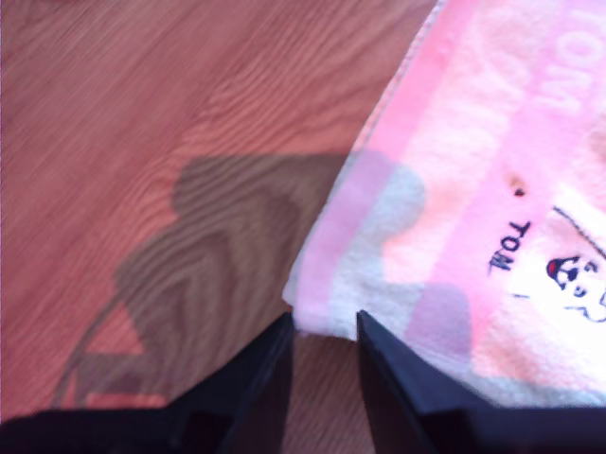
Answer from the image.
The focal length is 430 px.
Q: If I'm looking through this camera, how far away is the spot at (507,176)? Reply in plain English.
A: Roughly 5.7 inches.
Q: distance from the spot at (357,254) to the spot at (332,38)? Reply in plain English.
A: Around 3.8 inches, point to point.
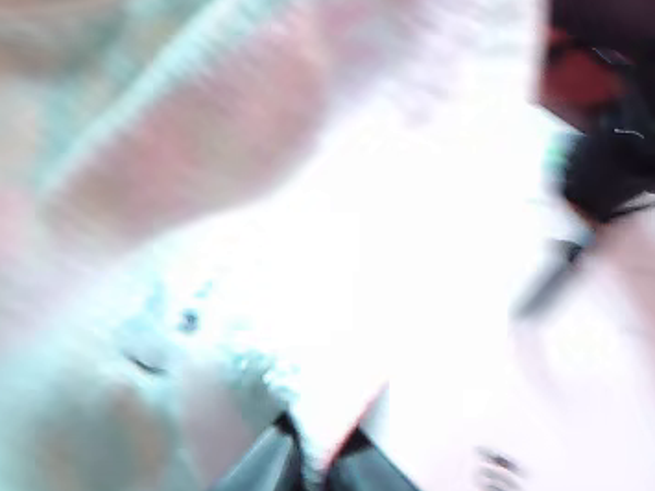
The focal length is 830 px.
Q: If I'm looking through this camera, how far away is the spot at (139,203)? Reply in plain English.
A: Roughly 15.0 inches.
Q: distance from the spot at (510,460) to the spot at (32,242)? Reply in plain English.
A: Around 11.4 inches, point to point.
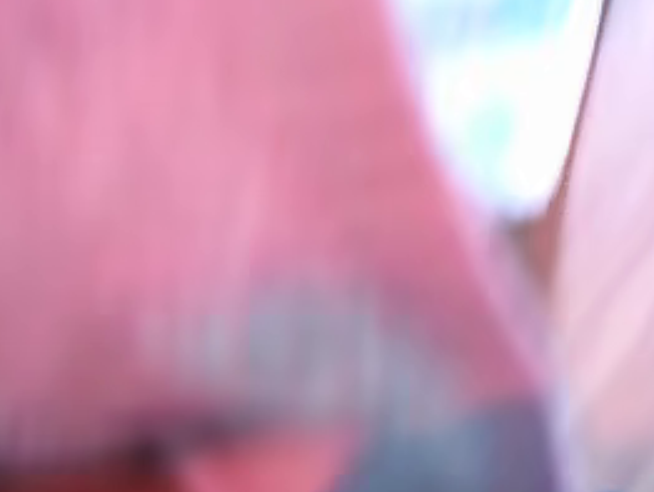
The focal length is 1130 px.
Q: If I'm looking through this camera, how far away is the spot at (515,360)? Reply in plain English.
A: Roughly 5.9 inches.
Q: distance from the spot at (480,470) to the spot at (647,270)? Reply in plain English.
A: Around 1.5 inches, point to point.
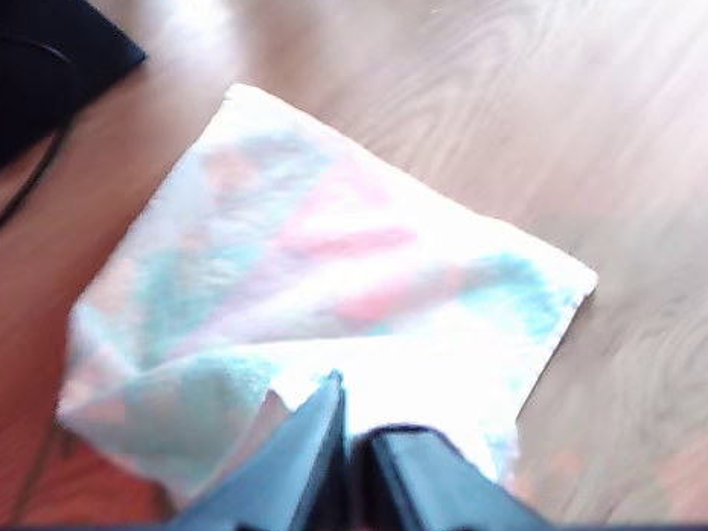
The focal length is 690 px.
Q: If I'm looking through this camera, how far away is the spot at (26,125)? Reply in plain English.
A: Roughly 14.7 inches.
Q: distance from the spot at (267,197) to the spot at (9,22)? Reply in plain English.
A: Around 7.5 inches, point to point.
